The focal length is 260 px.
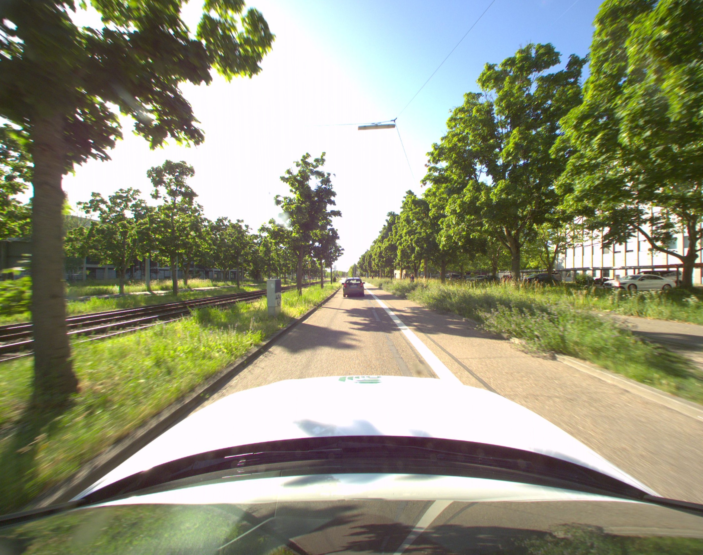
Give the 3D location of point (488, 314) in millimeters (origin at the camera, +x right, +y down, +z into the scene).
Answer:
(3328, 956, 6630)

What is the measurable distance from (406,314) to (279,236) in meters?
7.14

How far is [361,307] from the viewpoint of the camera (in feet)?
43.9

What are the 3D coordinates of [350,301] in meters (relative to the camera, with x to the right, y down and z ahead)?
(-0.38, 1.61, 16.96)

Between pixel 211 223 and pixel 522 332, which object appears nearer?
pixel 522 332

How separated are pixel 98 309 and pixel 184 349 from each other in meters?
12.9

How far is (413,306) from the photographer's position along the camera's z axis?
13.3 m

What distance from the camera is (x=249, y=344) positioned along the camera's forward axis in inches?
212

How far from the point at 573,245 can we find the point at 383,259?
1113 inches

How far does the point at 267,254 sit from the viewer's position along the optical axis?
1721 inches

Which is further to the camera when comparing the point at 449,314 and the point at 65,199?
the point at 449,314

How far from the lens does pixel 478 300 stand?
8874mm

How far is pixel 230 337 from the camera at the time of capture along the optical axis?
5.35 m

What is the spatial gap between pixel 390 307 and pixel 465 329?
584 centimetres

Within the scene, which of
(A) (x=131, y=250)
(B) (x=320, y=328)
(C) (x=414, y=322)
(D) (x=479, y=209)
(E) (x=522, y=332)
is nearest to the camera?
(E) (x=522, y=332)

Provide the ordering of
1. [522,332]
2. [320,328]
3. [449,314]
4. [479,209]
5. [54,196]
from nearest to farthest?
[54,196]
[522,332]
[320,328]
[449,314]
[479,209]

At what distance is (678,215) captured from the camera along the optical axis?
17428mm

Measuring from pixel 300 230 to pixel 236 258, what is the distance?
21.4m

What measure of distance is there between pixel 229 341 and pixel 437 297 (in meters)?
9.20

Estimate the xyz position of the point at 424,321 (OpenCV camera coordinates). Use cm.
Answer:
(230, 151, 889)

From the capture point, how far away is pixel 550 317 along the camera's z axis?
19.7ft

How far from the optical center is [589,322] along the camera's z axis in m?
5.12

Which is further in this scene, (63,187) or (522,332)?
(522,332)
